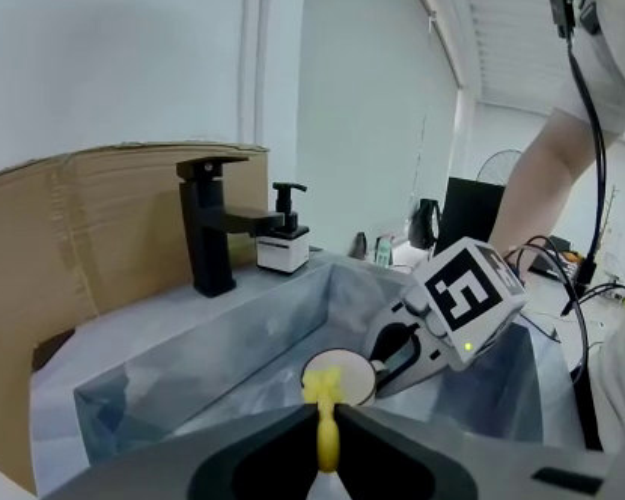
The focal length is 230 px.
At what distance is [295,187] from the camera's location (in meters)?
0.35

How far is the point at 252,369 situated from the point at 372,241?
1.32 m

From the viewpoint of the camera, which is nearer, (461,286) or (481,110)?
(461,286)

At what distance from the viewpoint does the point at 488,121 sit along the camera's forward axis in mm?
3039

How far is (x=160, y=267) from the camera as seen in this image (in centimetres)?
29.4

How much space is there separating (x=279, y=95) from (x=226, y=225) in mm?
331

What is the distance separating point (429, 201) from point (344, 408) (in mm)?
2347

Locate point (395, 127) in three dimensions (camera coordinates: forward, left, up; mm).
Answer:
(1392, -523, 813)

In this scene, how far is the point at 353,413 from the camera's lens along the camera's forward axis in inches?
3.22

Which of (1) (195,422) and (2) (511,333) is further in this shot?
(2) (511,333)

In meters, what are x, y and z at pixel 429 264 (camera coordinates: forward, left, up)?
(0.189, -0.104, -0.010)

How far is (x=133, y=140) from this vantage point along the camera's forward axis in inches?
10.36

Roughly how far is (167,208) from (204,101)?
0.620ft

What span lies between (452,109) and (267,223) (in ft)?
11.79

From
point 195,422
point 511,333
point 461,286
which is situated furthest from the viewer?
point 511,333

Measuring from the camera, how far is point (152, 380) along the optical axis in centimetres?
18.8

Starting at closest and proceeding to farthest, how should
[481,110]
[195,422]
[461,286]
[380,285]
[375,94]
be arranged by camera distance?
[461,286]
[195,422]
[380,285]
[375,94]
[481,110]

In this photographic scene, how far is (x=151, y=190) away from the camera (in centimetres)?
27.0

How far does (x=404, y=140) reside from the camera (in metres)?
1.55

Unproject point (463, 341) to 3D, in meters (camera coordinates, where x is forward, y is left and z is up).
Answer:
(0.153, -0.123, -0.070)

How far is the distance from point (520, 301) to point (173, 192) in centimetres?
40.3

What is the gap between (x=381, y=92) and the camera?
3.818 feet
